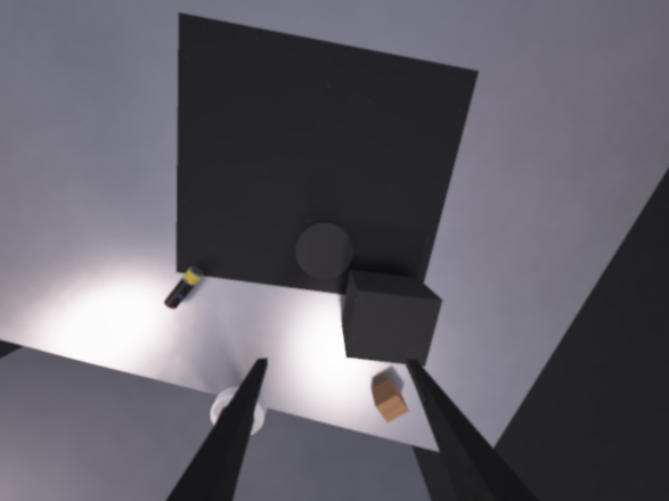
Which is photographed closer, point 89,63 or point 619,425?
point 89,63

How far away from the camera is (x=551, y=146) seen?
0.38 metres

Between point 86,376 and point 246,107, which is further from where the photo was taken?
point 86,376

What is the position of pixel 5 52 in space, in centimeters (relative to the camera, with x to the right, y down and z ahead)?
(-40.6, -24.2, 32.1)

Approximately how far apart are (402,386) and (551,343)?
0.855 feet

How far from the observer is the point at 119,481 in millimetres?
441

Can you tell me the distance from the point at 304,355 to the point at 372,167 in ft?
1.03

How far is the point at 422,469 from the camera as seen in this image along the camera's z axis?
4.415ft

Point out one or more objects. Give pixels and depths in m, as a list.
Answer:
- box [389, 318]: 0.328 m
- block [389, 400]: 0.411 m
- coaster [324, 251]: 0.390 m
- battery [184, 287]: 0.374 m

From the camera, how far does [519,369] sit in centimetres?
45.7

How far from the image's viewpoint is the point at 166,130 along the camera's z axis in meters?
0.35

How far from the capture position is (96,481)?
431 mm

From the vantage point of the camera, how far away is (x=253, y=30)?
1.081ft

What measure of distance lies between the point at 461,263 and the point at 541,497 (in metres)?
1.94

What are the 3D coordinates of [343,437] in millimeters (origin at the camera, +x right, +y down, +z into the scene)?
(23, 508, 688)

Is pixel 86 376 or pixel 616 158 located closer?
pixel 616 158

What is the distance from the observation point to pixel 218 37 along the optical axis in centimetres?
32.9

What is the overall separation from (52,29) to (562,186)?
2.286ft
